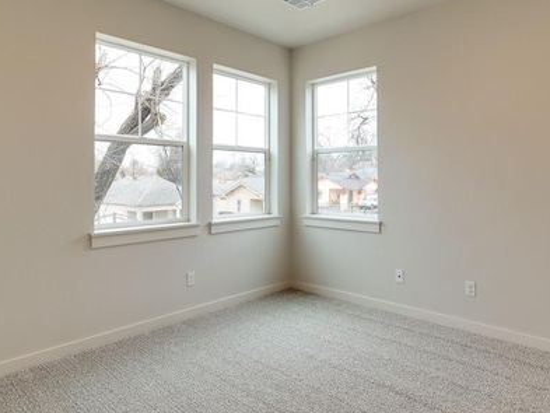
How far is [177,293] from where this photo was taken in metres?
3.37

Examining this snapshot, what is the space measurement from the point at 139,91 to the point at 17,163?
1052mm

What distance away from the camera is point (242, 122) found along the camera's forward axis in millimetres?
3939

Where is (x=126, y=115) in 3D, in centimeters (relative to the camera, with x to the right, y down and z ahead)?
(-115, -71, 309)

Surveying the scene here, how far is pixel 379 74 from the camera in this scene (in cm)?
349

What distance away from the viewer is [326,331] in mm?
3162

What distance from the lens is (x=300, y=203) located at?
422 centimetres

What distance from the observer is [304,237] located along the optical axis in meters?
4.22

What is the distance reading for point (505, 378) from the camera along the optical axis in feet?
7.90

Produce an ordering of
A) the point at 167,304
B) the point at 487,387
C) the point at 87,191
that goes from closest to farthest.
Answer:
the point at 487,387
the point at 87,191
the point at 167,304

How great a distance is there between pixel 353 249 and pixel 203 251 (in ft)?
4.54

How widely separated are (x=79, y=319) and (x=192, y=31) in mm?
2381

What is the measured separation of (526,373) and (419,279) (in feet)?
3.41

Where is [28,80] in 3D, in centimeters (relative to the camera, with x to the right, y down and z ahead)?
(-154, -79, 249)

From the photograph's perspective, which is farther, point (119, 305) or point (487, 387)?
point (119, 305)

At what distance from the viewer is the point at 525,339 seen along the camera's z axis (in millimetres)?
2862

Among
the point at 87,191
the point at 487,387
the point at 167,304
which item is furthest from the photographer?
the point at 167,304

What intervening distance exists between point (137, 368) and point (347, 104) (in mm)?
2849

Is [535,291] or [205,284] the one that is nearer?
[535,291]

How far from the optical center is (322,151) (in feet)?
13.4

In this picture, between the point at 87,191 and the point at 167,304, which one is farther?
the point at 167,304

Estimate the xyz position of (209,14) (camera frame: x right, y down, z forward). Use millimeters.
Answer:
(-562, -1649, 3337)

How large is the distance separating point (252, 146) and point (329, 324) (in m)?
1.84
